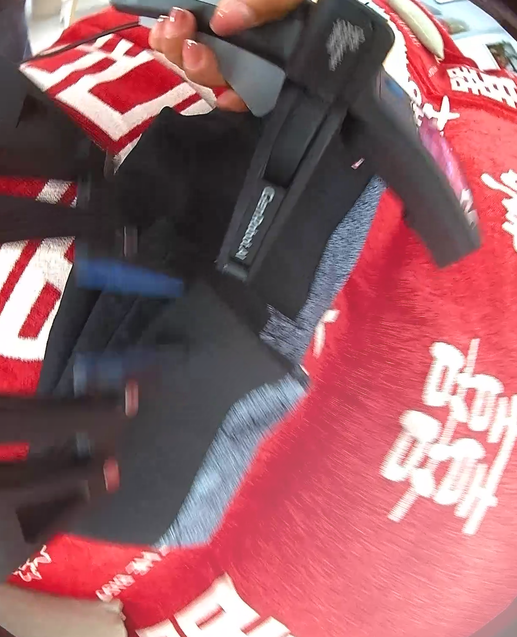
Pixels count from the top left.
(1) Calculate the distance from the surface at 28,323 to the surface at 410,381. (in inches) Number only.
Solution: 12.4
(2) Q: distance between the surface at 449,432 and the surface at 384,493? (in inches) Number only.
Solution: 3.1
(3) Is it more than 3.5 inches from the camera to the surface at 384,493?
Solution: Yes
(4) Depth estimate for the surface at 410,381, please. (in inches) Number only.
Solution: 8.5
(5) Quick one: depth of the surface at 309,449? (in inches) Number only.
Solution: 9.7
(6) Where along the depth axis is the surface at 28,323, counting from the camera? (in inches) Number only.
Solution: 4.6
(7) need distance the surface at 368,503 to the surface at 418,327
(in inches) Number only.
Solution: 7.1
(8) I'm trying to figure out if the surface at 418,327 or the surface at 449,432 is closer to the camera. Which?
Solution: surface at 449,432
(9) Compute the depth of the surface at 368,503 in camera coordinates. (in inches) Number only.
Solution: 6.9
